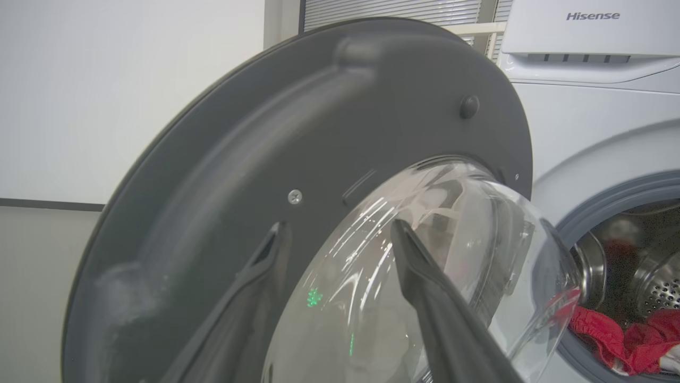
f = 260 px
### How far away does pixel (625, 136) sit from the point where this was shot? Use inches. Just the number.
11.6

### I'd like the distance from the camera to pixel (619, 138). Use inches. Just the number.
11.8

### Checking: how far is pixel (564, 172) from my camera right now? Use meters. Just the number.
0.342

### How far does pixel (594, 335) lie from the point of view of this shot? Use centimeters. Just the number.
38.2

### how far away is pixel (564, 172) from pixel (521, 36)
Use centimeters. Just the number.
19.1

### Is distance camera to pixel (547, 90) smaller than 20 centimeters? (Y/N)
N

